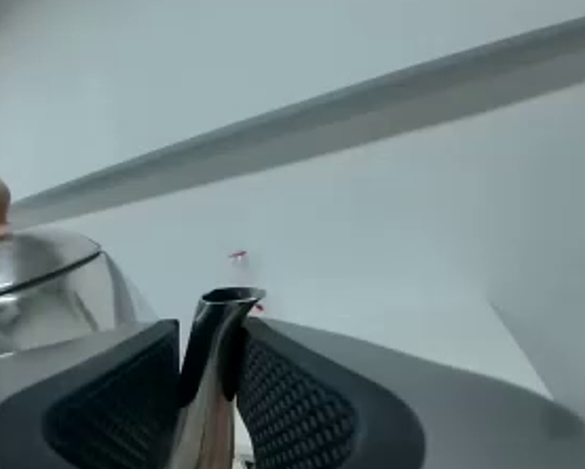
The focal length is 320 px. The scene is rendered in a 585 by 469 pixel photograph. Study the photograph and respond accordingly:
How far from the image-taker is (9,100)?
4.169ft

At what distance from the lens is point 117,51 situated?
39.87 inches

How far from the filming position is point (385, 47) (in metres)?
0.795

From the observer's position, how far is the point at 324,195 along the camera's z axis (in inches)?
41.53

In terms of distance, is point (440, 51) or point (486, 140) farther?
point (486, 140)

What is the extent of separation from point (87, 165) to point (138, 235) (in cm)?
38.1

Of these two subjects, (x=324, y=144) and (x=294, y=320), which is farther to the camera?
(x=294, y=320)

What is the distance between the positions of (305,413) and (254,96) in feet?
3.139

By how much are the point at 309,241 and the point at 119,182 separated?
2.902 feet

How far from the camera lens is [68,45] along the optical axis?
42.57 inches

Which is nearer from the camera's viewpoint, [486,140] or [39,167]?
[486,140]

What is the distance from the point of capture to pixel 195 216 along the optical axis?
47.09 inches

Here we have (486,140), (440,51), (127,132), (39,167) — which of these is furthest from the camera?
(39,167)

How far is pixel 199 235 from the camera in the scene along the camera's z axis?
3.953 ft

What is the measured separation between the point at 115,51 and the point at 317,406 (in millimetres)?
1412

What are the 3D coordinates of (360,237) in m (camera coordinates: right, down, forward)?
(0.216, 0.013, 1.050)

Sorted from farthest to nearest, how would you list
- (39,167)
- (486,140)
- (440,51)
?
(39,167), (486,140), (440,51)

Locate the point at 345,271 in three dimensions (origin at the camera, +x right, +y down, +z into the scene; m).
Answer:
(0.173, 0.122, 1.082)

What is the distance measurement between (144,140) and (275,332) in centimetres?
114.0

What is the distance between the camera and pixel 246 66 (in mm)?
898

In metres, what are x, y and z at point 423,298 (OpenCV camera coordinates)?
(0.414, 0.209, 1.031)

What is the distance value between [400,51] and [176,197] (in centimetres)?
94.7

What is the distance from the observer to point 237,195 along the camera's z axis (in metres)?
1.135
